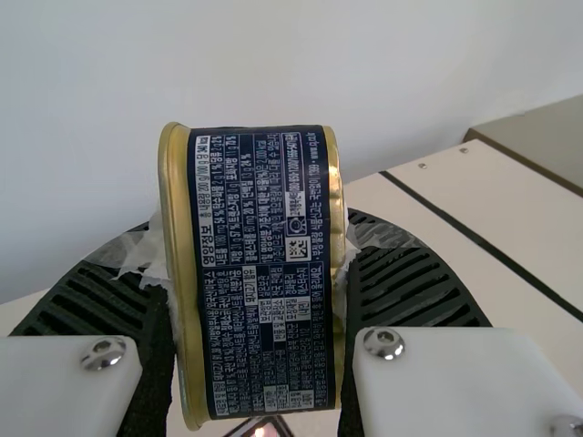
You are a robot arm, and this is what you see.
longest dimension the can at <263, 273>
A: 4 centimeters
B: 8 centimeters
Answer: B
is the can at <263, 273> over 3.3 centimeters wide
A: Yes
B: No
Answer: A
